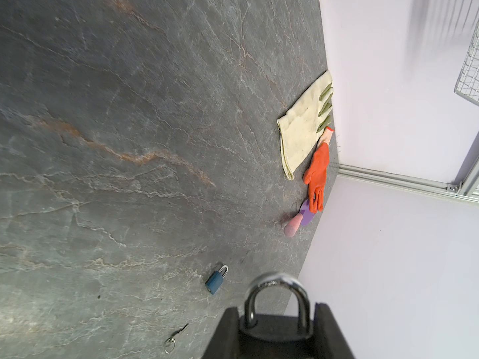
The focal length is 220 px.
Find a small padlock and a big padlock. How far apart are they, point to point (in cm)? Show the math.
Small padlock: at (215, 282), depth ≈ 33.5 cm
Big padlock: at (276, 355), depth ≈ 8.2 cm
Difference across the image ≈ 11.1 cm
Depth difference = 33.5 - 8.2 = 25.3 cm
Total distance = √(difference across the image² + depth difference²) = √(11.1² + 25.3²) = 27.6 cm
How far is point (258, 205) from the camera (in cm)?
40.8
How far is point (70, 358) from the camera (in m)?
0.197
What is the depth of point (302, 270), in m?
0.755
